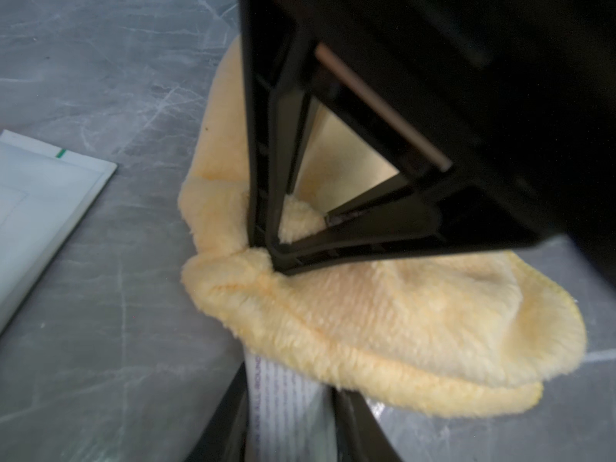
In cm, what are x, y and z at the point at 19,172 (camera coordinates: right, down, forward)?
(-12.6, -2.4, 10.6)

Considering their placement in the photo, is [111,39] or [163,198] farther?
[111,39]

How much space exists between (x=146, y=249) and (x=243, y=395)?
6.9 cm

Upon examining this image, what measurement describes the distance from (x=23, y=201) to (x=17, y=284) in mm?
34

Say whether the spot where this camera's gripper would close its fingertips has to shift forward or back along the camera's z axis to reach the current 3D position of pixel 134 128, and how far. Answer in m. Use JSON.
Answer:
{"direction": "forward", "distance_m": 0.029}

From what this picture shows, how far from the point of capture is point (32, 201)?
10.3cm

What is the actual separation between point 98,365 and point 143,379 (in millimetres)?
16

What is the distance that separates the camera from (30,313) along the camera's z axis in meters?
0.090

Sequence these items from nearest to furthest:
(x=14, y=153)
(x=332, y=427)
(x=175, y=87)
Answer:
1. (x=332, y=427)
2. (x=14, y=153)
3. (x=175, y=87)

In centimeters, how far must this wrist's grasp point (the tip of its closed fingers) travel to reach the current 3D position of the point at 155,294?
6.2

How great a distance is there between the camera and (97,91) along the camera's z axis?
0.420 ft

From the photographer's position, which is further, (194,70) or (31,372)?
(194,70)

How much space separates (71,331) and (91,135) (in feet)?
0.278

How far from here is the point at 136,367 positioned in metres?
0.091

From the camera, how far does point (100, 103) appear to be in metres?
0.126

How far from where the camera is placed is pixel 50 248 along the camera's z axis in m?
0.098

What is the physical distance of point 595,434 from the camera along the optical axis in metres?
0.115

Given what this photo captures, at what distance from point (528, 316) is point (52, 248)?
0.175 m

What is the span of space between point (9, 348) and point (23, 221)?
1.81 inches

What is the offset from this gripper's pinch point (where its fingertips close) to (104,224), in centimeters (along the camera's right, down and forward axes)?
(-8.2, -5.2, 1.0)

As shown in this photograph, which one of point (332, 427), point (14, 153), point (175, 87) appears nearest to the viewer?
point (332, 427)

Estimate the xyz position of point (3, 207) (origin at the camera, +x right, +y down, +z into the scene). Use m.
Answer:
(-0.126, -0.009, 0.100)

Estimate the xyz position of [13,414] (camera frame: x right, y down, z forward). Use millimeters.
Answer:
(-96, 56, 80)

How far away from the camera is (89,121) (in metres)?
0.121

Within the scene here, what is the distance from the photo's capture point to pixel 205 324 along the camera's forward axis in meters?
0.100

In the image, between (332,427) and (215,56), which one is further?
(215,56)

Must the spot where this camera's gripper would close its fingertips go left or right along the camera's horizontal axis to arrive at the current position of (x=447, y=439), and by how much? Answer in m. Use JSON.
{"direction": "right", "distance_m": 0.058}
